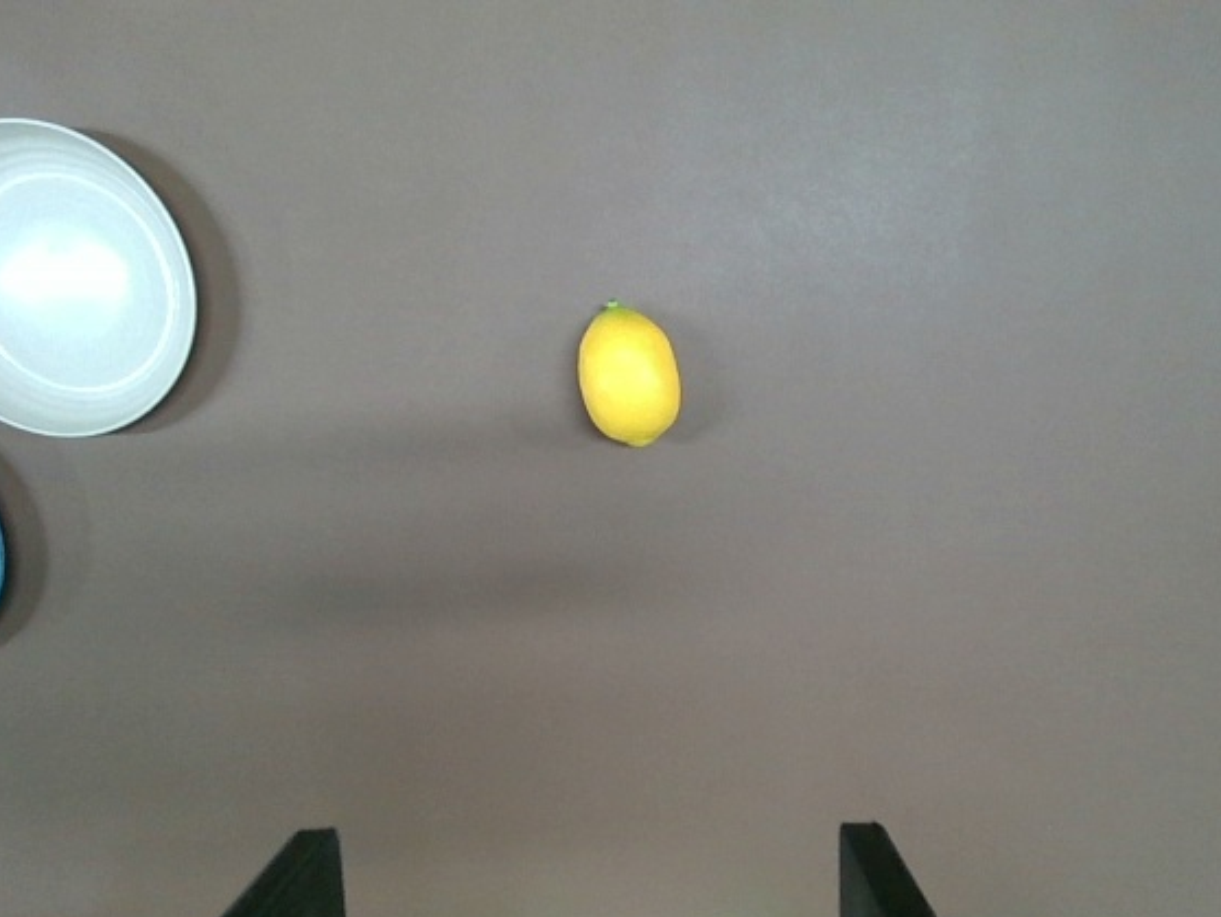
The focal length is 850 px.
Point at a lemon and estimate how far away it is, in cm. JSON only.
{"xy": [631, 384], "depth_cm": 51.7}
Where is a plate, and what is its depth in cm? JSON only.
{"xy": [66, 263], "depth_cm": 56.3}
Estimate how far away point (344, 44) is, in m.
0.531
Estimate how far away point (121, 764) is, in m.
0.664
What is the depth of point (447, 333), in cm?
57.4
